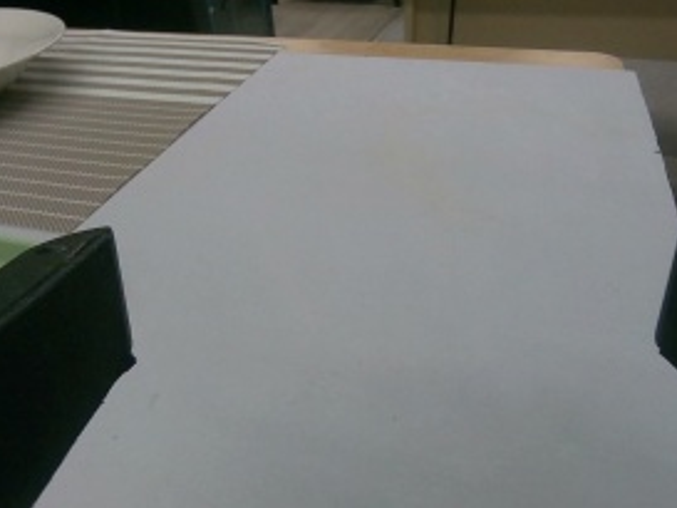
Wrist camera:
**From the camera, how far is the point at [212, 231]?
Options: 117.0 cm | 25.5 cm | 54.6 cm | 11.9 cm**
25.5 cm

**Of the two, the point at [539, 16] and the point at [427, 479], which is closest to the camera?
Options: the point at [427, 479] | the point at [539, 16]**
the point at [427, 479]

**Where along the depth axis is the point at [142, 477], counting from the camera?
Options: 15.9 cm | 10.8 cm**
15.9 cm

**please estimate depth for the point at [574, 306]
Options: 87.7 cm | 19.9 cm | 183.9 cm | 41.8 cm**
19.9 cm

